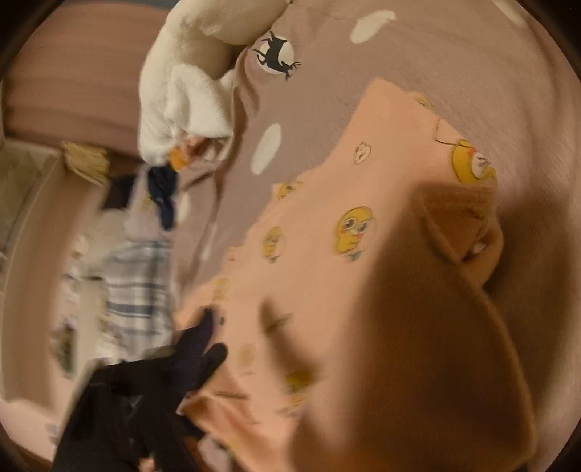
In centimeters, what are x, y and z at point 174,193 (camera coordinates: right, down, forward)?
(-31.2, -15.3, 53.8)

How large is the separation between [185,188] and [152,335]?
50.1 cm

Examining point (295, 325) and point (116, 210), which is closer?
point (295, 325)

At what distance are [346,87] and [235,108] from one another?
23.1 cm

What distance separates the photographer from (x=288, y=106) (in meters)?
0.23

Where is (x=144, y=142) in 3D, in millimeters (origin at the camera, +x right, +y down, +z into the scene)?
(-423, -311, 496)

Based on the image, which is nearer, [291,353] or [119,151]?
[291,353]

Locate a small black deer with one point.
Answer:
(276,55)

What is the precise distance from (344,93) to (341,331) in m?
0.18

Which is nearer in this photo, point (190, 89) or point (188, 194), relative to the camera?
point (190, 89)

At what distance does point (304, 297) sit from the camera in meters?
0.12

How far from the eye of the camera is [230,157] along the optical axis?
35.2 centimetres

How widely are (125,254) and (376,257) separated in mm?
1000

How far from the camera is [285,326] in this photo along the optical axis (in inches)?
4.85

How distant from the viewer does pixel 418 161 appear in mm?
71

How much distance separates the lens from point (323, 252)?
0.11 m

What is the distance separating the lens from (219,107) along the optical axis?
1.006 feet

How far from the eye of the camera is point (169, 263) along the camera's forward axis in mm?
755
